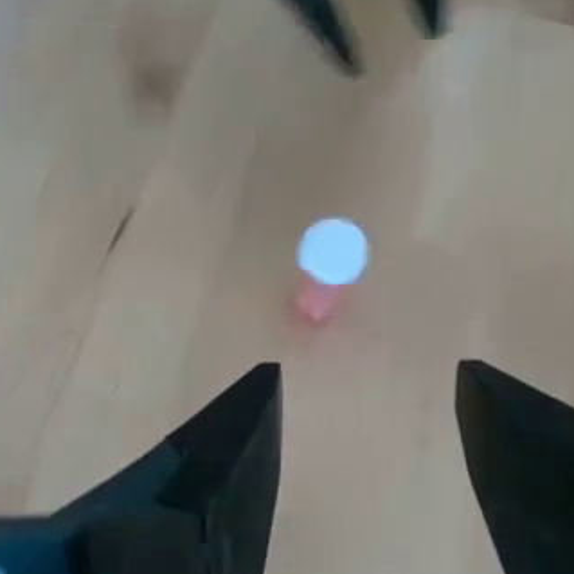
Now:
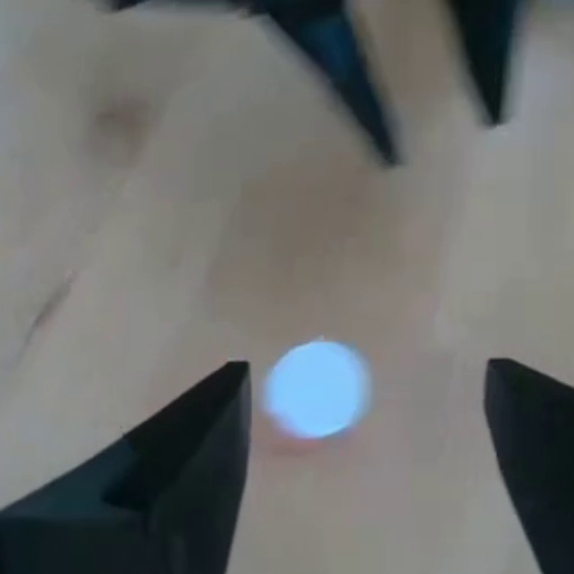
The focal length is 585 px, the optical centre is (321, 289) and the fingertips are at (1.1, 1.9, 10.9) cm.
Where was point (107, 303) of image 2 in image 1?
[167, 216]
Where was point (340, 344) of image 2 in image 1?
[348, 219]
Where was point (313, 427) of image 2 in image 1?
[332, 277]
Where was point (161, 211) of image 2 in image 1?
[197, 142]
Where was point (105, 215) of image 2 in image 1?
[154, 149]
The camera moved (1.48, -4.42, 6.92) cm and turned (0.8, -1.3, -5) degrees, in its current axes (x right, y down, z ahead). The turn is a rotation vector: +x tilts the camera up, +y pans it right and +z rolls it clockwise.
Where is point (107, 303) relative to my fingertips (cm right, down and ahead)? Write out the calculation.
Same point in image 1: (167, 216)
Lens distortion: small
Without the rotation = (167, 216) rotated by (-0.8, 1.3, 5) degrees = (188, 212)
Disparity in y = 212 - 303 = -91 px
Pixels from centre = 212 - 289 = -77 px
Depth = (focal length * move down - pixels from centre * move ahead) / disparity = (585 * (-4.42) - (-77) * 6.92) / (-91) = (-2585.7 - (-532.84)) / (-91) = -2052.86 / (-91) = 22.6 cm
Right of the camera = (x - centre x) * depth / focal length = (107 - 321) * 22.6 / 585 = -8.3 cm
Down from the camera = (y - centre y) * depth / focal length = (303 - 289) * 22.6 / 585 = 0.5 cm
From the fingertips = (right, down, depth) - fingertips = (-8.3, 0.5, 22.6) - (1.1, 1.9, 10.9) = (-9.4, -1.4, 11.7) cm
Between the fingers? no
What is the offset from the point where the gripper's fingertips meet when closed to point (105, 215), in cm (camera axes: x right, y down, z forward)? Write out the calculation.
Same point in image 1: (154, 149)
Lens distortion: small
Without the rotation = (154, 149) rotated by (-0.8, 1.3, 5) degrees = (181, 145)
Disparity in x = 181 - 105 = 76 px
Pixels from centre = 181 - 321 = -140 px
Depth = (focal length * move right - pixels from centre * move ahead) / disparity = (585 * 1.48 - (-140) * 6.92) / 76 = (865.8 - (-968.8)) / 76 = 1834.6 / 76 = 24.1 cm
Right of the camera = (x - centre x) * depth / focal length = (105 - 321) * 24.1 / 585 = -8.9 cm
Down from the camera = (y - centre y) * depth / focal length = (215 - 289) * 24.1 / 585 = -3.0 cm
From the fingertips = (right, down, depth) - fingertips = (-8.9, -3.0, 24.1) - (1.1, 1.9, 10.9) = (-10.0, -4.9, 13.2) cm
Between the fingers? no
